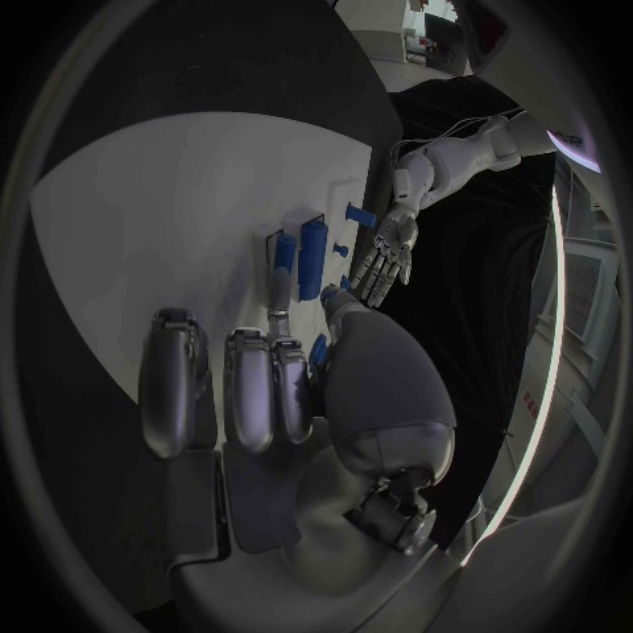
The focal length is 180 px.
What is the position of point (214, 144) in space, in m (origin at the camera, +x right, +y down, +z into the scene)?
(-0.052, -0.074, 0.069)

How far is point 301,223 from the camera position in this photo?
0.453 feet

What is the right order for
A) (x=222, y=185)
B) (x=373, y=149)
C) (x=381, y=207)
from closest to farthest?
(x=222, y=185) → (x=373, y=149) → (x=381, y=207)

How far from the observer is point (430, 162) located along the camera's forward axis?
1.057ft

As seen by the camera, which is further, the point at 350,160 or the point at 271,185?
the point at 350,160

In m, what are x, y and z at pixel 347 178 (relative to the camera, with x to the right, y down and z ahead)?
(0.051, -0.157, 0.221)

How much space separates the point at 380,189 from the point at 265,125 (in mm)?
448

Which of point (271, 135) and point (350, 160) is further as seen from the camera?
point (350, 160)

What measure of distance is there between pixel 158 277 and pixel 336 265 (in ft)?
0.857

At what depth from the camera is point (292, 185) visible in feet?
0.443

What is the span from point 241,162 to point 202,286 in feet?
0.218

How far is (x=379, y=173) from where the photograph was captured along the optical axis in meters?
0.367

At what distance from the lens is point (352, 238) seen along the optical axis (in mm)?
330

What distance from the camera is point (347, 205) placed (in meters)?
0.240

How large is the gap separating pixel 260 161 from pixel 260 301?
0.303 feet

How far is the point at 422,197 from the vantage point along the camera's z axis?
373mm

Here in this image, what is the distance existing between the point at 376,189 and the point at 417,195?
104 millimetres

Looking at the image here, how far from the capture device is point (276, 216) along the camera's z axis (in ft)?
0.439

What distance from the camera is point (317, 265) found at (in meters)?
0.162

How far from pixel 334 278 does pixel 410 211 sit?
273 mm

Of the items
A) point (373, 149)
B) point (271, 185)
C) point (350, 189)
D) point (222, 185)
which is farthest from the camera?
point (373, 149)

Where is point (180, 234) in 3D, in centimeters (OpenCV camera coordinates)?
(-6.9, -3.4, 7.3)

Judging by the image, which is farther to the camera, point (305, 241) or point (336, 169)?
point (336, 169)
